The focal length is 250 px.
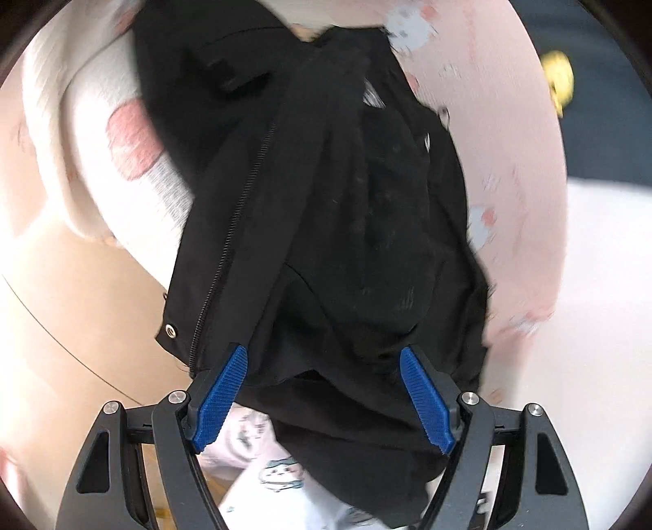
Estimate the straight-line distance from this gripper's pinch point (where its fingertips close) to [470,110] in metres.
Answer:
0.65

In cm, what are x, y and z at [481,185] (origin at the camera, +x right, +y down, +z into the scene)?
(44.1, -24.9, 57.1)

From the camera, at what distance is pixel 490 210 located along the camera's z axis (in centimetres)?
61.2

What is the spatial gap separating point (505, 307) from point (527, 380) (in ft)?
1.08

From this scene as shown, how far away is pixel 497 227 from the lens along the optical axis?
64.2 cm

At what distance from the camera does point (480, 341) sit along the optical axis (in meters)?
0.57

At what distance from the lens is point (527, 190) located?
0.51 metres

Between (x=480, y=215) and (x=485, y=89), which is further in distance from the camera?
(x=480, y=215)

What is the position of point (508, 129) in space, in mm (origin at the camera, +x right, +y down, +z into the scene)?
(469, -370, 427)

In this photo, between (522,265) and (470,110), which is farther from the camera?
(522,265)

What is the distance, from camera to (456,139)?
1.668 ft

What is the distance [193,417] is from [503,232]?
33.92 inches

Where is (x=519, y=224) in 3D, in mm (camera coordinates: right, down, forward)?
(610, -155, 598)

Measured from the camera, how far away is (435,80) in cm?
41.7

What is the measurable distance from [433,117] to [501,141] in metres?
0.21

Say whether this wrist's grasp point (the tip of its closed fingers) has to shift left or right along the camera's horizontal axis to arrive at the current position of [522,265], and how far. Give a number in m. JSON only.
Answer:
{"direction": "right", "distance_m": 0.710}

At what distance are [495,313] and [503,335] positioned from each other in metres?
0.12

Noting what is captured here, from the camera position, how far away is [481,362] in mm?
541

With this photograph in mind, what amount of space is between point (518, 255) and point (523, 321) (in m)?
0.39

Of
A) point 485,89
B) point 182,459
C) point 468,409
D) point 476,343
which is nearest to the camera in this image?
point 182,459

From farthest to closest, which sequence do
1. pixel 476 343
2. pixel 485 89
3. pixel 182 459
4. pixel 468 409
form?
pixel 476 343 > pixel 485 89 > pixel 468 409 > pixel 182 459

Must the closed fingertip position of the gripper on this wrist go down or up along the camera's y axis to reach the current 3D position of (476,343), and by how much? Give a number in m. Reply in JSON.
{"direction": "down", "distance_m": 0.147}

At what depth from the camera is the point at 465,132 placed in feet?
1.59

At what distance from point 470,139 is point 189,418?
71.6 centimetres

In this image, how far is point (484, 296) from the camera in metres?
0.60

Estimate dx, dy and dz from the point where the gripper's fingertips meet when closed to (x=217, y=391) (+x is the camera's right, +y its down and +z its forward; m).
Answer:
(-0.038, 0.008, -0.052)

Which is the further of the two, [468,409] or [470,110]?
[470,110]
